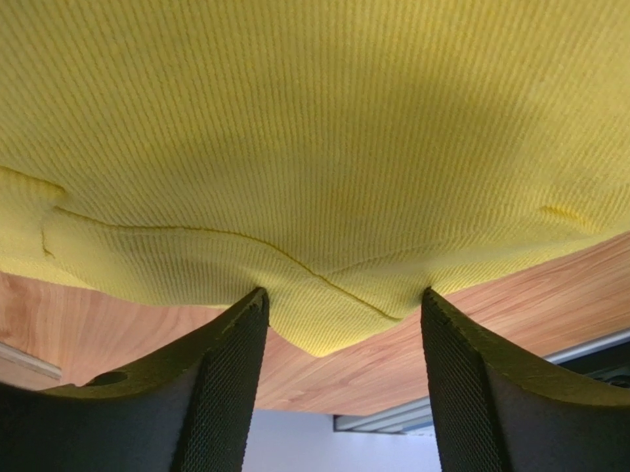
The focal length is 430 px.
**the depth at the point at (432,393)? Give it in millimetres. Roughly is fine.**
about 121 millimeters

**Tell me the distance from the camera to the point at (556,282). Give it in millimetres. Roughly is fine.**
about 151 millimeters

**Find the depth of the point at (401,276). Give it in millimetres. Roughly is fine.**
about 135 millimeters

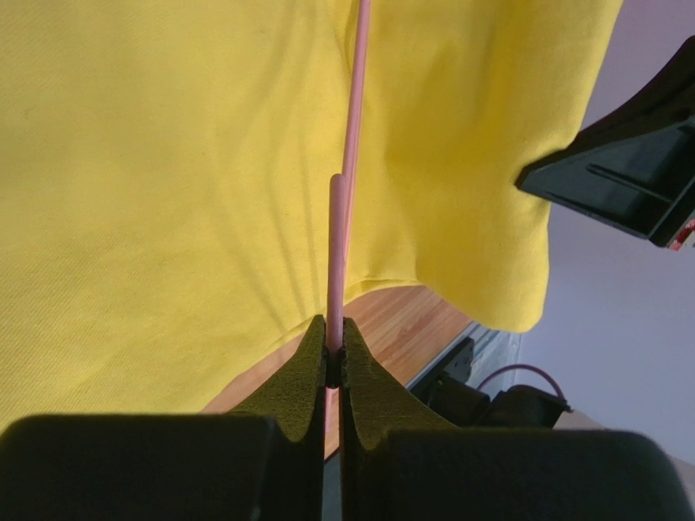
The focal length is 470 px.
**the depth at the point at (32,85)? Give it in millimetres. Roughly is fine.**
about 166 millimeters

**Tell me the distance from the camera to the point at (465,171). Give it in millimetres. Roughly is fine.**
about 272 millimeters

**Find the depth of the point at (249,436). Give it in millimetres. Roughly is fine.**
about 33 millimeters

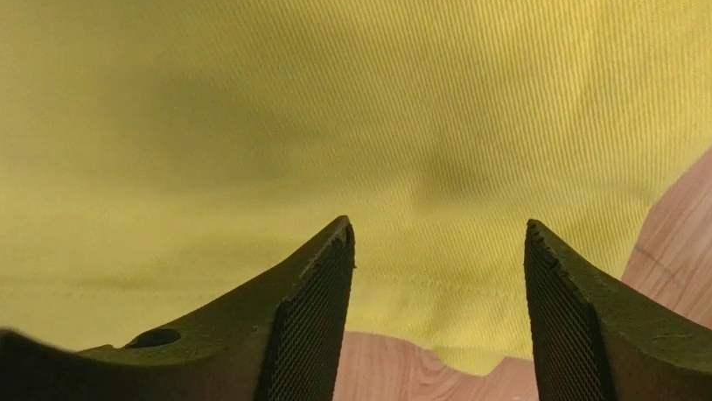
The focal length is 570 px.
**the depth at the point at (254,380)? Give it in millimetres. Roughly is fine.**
about 74 millimeters

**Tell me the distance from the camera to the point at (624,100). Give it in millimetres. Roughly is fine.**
about 182 millimeters

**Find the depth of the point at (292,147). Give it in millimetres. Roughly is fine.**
about 204 millimeters

